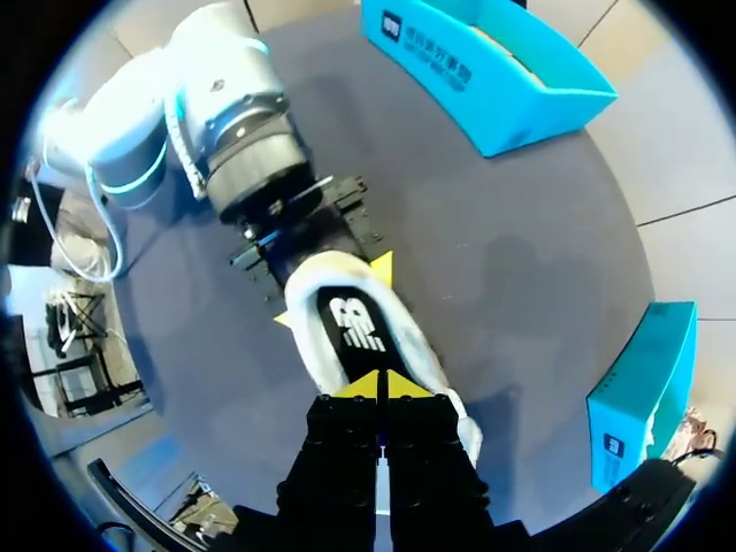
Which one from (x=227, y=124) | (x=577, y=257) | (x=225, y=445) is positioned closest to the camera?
(x=227, y=124)

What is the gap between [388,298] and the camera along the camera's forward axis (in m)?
0.176

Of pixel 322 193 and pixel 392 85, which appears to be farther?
pixel 392 85

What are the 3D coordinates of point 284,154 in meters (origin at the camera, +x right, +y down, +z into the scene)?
(-0.056, -0.072, 0.114)

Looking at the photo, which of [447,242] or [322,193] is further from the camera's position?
[447,242]

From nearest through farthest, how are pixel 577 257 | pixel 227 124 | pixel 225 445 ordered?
pixel 227 124
pixel 225 445
pixel 577 257

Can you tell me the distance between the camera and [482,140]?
25.3cm

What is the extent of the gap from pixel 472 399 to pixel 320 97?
455 mm

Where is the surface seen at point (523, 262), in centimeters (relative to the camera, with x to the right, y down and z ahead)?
(17.4, -2.5, 26.6)

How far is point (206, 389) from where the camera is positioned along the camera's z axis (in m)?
0.235

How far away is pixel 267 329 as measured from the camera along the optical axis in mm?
246

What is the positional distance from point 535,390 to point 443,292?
194mm

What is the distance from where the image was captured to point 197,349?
238mm

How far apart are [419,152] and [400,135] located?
0.114 feet

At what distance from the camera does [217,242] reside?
0.814 ft

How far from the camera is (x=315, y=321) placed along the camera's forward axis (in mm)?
198

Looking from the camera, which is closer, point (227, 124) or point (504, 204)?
point (227, 124)

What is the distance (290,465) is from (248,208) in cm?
30.8

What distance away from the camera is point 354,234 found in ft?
0.648

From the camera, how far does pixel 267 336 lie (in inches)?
9.66

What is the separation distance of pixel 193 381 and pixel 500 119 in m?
0.504

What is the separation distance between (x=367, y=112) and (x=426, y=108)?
83mm

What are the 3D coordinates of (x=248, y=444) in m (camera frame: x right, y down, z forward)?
(-0.181, 0.217, 0.233)
